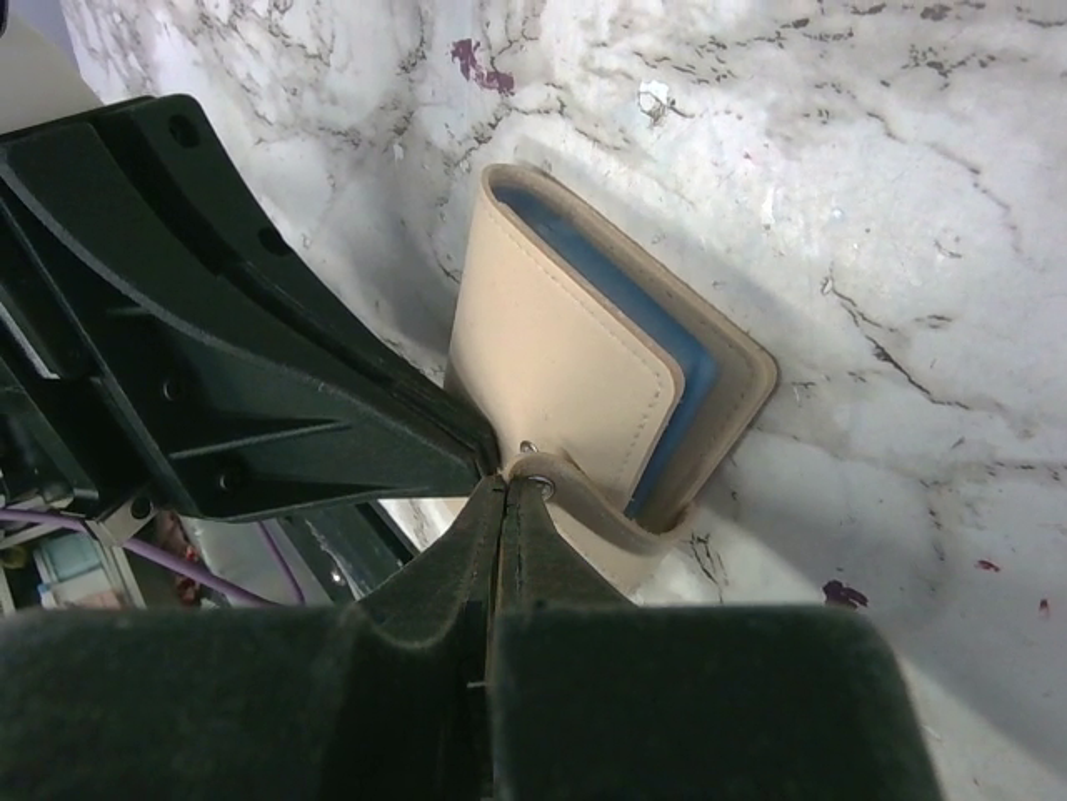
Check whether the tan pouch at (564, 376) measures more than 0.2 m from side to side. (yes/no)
no

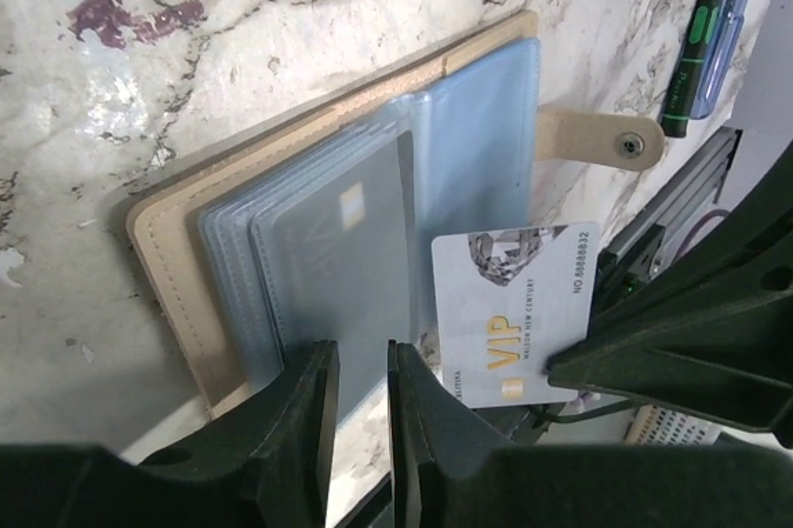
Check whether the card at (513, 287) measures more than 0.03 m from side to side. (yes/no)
yes

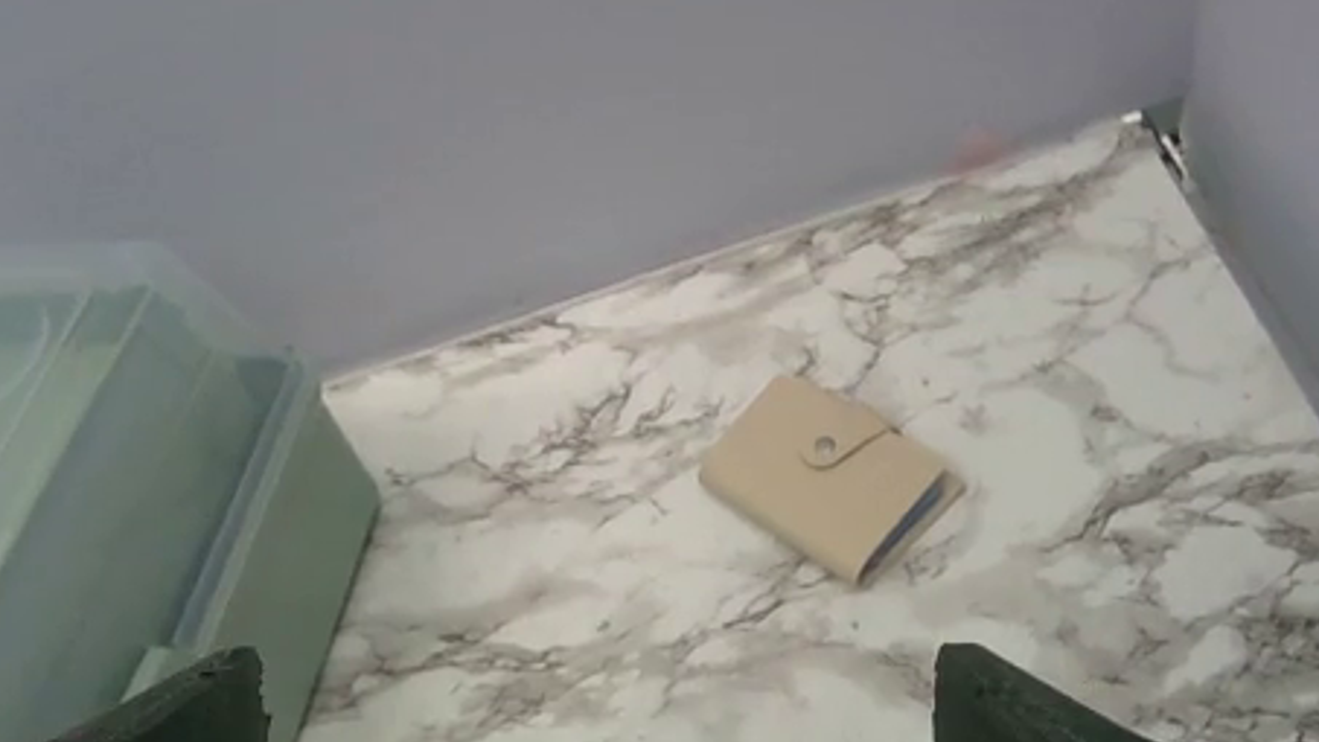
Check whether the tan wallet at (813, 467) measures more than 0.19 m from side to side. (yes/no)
no

